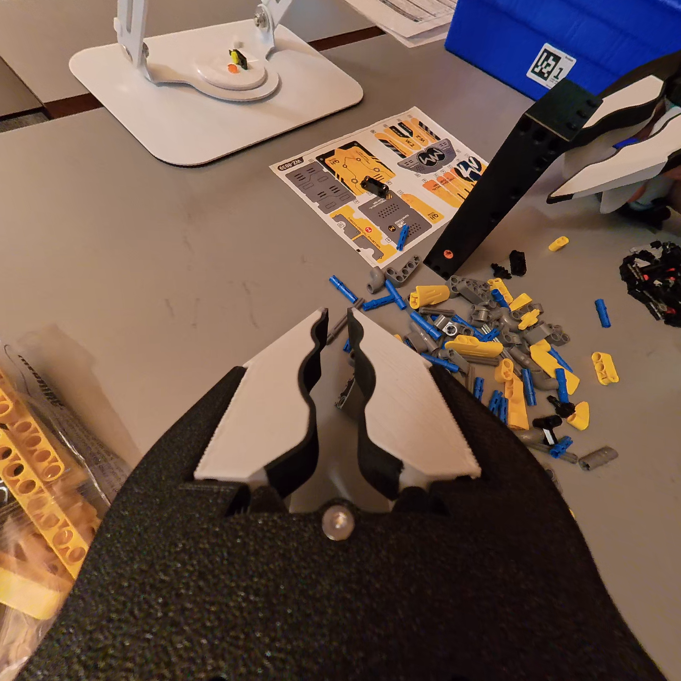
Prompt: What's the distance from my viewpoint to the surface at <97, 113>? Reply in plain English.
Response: From where the picture was taken, the surface at <97, 113> is about 227 mm away.

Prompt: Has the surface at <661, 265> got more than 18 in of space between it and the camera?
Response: Nope.

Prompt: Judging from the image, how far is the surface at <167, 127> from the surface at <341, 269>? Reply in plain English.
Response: The distance of the surface at <167, 127> from the surface at <341, 269> is about 185 mm.

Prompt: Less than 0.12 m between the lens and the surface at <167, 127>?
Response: Nope.

